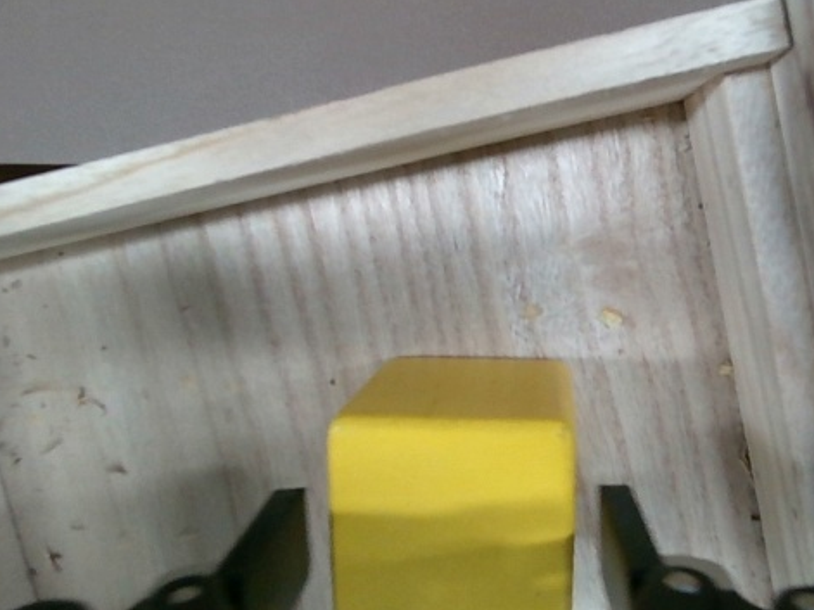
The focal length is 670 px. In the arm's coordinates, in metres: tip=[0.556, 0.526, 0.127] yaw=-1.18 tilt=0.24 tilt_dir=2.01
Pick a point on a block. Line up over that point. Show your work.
Block: pixel (451, 448)
Going straight down, the gripper lands at: (452, 512)
Gap right in the image ≈ 0.008 m
Gap up in the image ≈ 0.028 m
Image right, in the arm's axes = (cos(yaw), sin(yaw)) = (cos(-1.18), sin(-1.18)) = (0.381, -0.925)
Image up, in the arm's axes = (-sin(yaw), cos(yaw)) = (0.925, 0.381)
Move = gap right × image right + gap up × image up = 0.008 × (0.381, -0.925) + 0.028 × (0.925, 0.381) = (0.029, 0.003) m
Goal = tip + move = (0.556, 0.526) + (0.029, 0.003) = (0.585, 0.529) m
Length of the move = √(0.029² + 0.003²) = 0.029 m
Lined up to begin with (within 0.02 m)? 0.029 ≥ 0.02, so no
